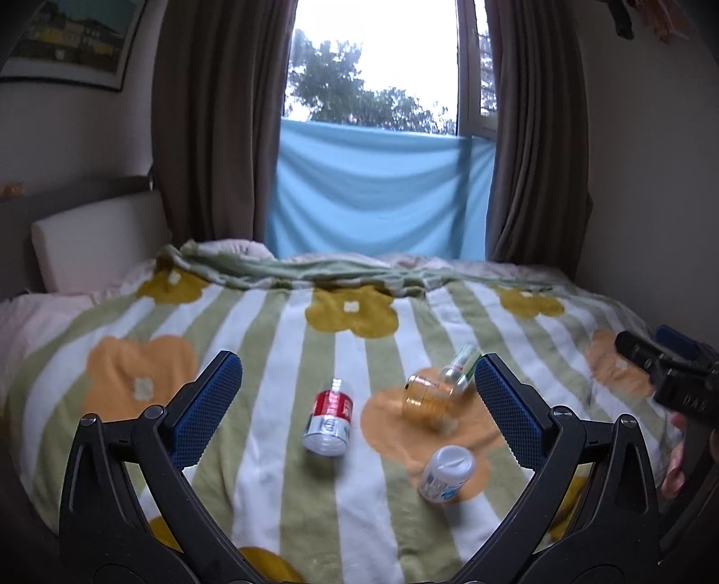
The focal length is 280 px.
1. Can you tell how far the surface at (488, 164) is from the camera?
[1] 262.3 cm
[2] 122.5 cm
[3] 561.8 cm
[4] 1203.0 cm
2
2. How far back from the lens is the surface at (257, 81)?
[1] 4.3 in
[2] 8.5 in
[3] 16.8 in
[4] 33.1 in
4
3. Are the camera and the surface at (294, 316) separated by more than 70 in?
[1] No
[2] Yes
1
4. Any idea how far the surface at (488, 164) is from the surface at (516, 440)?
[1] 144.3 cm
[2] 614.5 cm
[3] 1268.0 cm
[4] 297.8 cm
1
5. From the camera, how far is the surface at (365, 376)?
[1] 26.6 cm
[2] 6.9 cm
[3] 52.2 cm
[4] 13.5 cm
3
